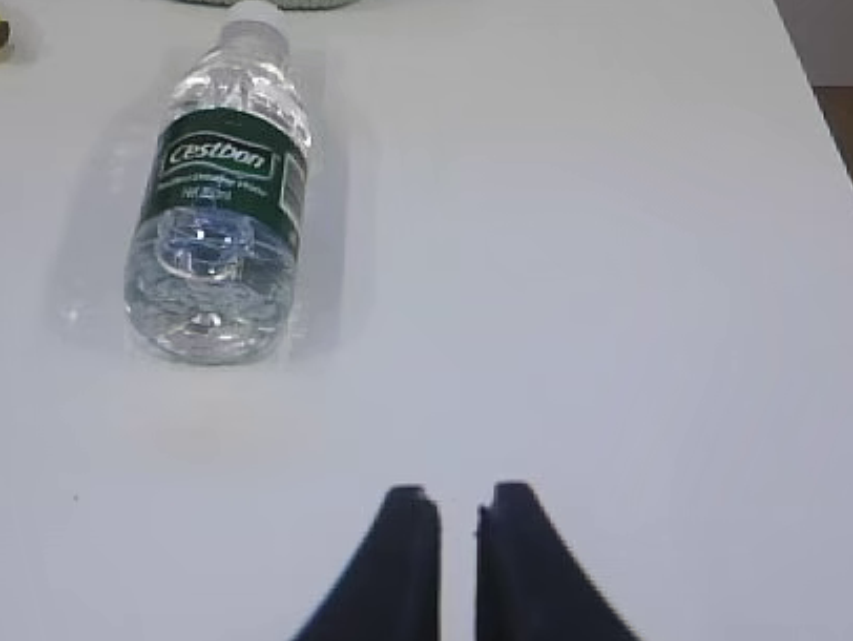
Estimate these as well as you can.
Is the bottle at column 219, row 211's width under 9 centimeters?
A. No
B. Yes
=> B
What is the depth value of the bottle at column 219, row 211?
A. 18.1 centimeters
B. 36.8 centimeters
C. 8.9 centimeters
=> B
